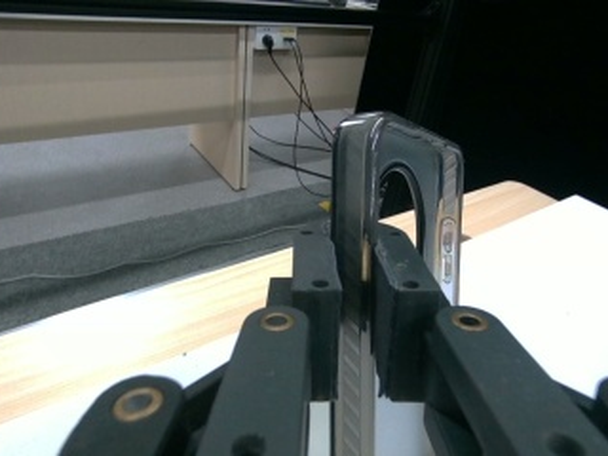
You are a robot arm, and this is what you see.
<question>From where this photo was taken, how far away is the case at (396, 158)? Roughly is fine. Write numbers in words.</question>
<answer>Twelve centimetres.</answer>
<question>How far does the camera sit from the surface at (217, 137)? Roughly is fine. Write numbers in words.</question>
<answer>One hundred eighty-seven centimetres.</answer>
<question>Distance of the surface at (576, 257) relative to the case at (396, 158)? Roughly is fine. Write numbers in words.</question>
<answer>Forty-six centimetres.</answer>
